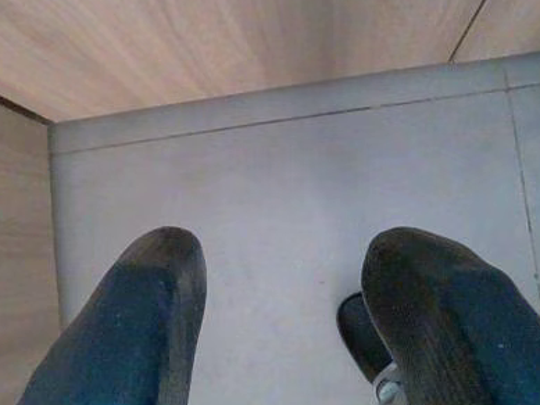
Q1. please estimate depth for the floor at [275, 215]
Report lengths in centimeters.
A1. ~69.5 cm

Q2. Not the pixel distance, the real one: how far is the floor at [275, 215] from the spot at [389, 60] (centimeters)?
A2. ~22.3 cm

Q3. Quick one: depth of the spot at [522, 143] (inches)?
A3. ~26.6 in

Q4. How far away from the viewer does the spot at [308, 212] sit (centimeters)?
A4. ~69.1 cm

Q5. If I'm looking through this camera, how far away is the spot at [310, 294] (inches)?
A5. ~26.9 in

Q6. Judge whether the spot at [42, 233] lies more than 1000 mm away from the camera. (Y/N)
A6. N

